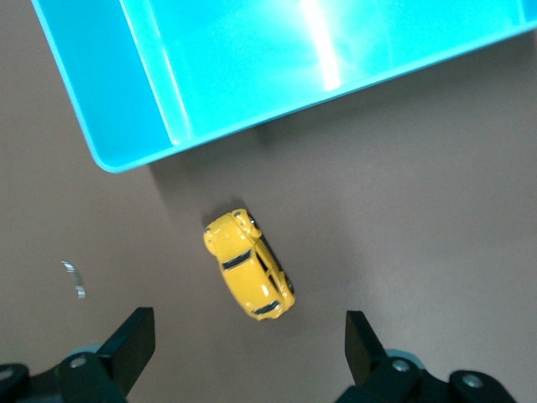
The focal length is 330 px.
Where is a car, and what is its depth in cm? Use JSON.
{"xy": [249, 275], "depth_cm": 27.4}
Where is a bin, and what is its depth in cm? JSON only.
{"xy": [127, 92], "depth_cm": 24.8}
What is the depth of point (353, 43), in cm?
26.3
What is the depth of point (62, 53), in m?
0.192
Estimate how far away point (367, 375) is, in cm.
11.3
